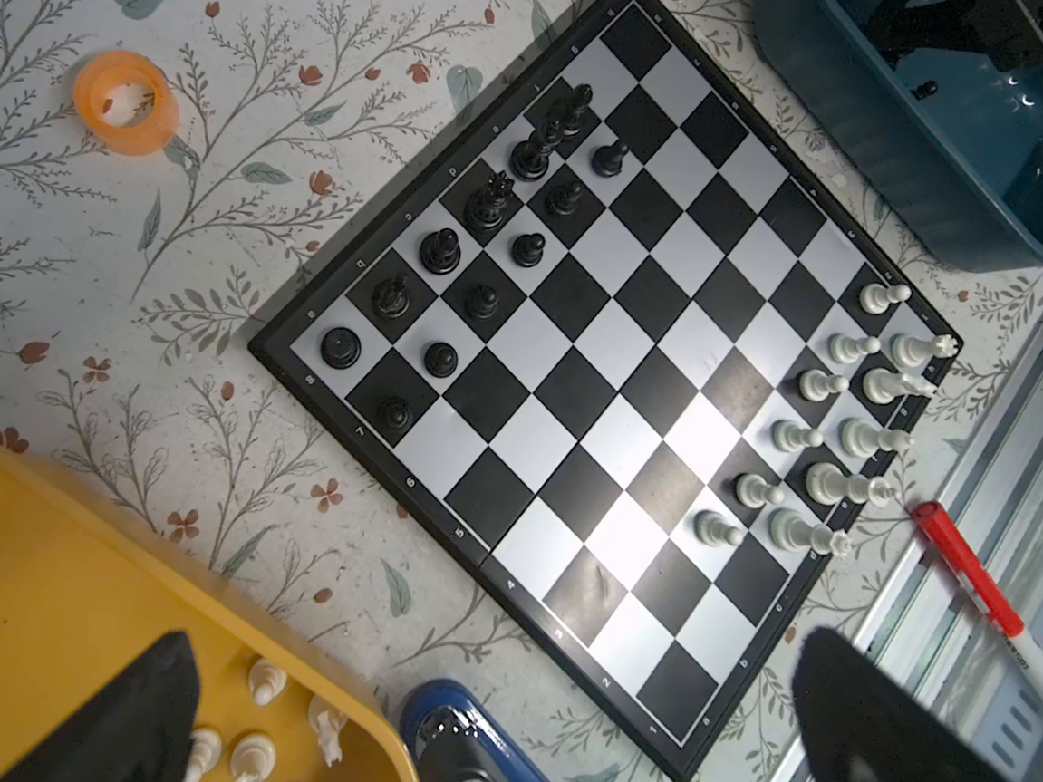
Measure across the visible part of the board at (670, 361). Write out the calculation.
True size ~ 27.8 cm
Edges: (463, 565), (834, 200)
Size in pixels = sqrt((834 - 463)**2 + (565 - 200)**2) = 520 px
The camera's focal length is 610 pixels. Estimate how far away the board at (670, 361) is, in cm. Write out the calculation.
Depth = focal length * true size / size in pixels = 610 * 27.8 / 520 = 32.6 cm
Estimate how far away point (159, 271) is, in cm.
28.4
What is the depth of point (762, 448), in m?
0.321
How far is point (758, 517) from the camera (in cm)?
31.6
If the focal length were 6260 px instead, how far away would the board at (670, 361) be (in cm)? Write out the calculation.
Depth = focal length * true size / size in pixels = 6260 * 27.8 / 520 = 334.7 cm
